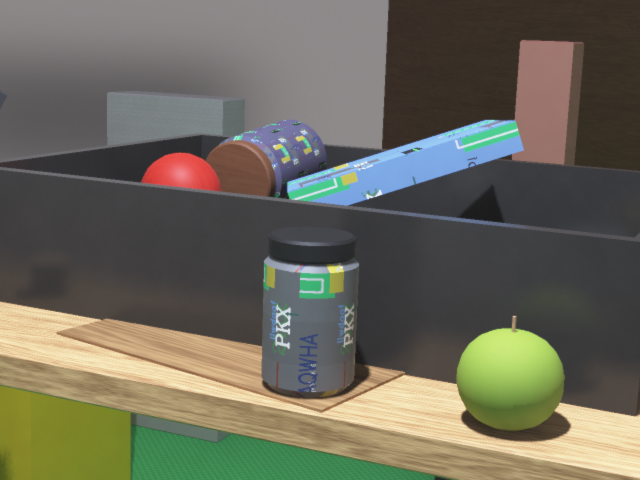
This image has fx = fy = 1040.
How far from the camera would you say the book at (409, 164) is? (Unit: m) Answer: 0.916 m
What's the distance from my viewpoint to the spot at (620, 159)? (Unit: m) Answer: 4.852 m
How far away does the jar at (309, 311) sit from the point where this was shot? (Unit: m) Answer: 0.696 m
